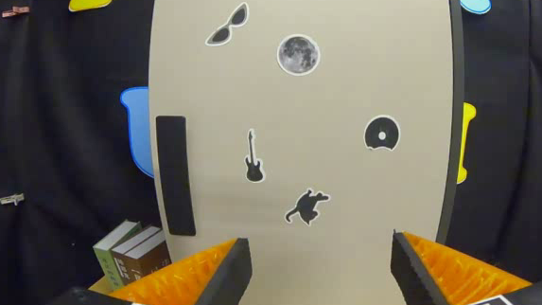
Can you tell me which is farther away, pixel x=150, y=211 or pixel x=287, y=16?
a: pixel x=287, y=16
b: pixel x=150, y=211
b
Has the shut cabinet door @ x=310, y=137 got more than 0.6 metres of space between it and the camera?
a: No
b: Yes
a
Between pixel x=259, y=186 and the shut cabinet door @ x=310, y=137, how far is it?
a: 0.148 metres
b: 0.083 metres
b
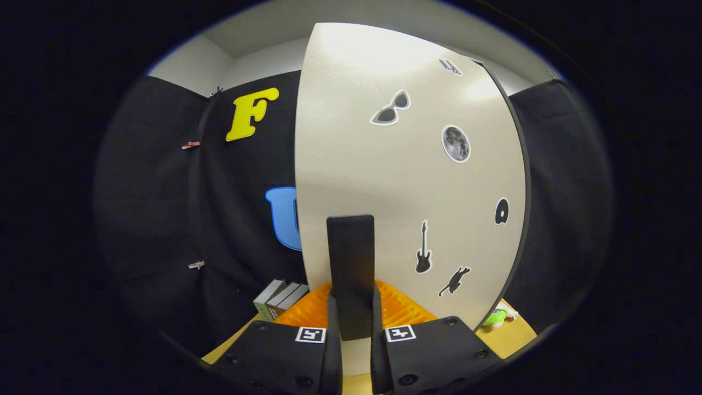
Can you tell me which is farther away, pixel x=370, y=291 or pixel x=286, y=173?
a: pixel x=286, y=173
b: pixel x=370, y=291
a
Has pixel x=271, y=139 got more than 0.4 metres of space between it and the camera?
a: Yes
b: No
a
Between pixel x=370, y=291 and pixel x=266, y=118, how far is it?
a: 0.127 metres
b: 0.460 metres
c: 0.242 metres
d: 0.875 metres
d
